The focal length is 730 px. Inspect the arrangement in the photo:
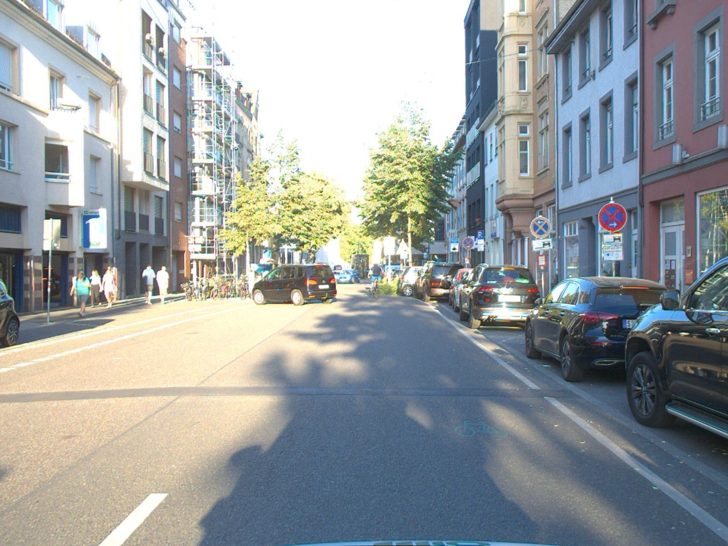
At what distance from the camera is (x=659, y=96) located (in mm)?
18245

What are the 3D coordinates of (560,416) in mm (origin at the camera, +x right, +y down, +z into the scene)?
(2104, 1460, 7788)

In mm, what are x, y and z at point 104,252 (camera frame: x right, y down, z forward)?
(-12412, -947, 35758)

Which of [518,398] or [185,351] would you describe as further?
[185,351]

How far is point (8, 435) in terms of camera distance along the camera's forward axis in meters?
7.09

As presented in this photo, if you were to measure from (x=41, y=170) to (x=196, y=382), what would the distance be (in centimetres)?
2194

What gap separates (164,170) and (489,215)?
20163 millimetres

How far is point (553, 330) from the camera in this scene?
11.5 m

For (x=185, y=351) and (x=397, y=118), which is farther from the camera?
(x=397, y=118)

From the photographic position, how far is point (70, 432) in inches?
278

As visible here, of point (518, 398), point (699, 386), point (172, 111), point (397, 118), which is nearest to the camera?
point (699, 386)

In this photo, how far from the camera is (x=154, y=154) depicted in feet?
131

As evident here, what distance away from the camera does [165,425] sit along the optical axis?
7231 millimetres

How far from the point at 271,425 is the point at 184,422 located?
2.90 feet

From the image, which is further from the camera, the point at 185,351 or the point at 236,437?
the point at 185,351

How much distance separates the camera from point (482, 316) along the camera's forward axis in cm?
1848

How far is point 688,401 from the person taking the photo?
22.1ft

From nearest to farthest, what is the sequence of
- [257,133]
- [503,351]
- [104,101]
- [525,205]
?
[503,351]
[525,205]
[104,101]
[257,133]

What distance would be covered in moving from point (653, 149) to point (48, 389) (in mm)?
15211

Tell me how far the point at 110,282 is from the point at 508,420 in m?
26.8

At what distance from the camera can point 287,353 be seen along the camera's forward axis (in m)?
13.3

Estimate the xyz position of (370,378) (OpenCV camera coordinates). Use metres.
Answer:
(0.09, 1.40, 10.28)

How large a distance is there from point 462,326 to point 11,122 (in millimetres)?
17840
